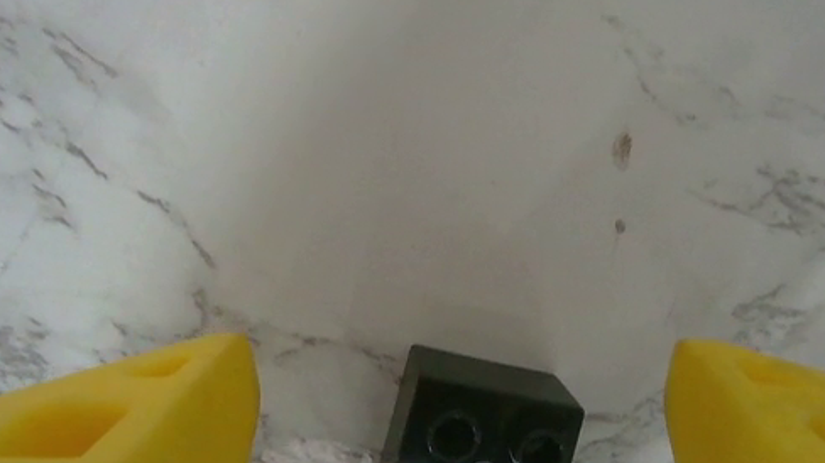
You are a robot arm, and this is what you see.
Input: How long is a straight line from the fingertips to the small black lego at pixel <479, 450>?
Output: 3.0 cm.
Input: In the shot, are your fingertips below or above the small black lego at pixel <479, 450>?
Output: Above.
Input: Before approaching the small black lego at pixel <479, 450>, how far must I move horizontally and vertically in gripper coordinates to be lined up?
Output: Right: 0.3 cm, down: 2.9 cm.
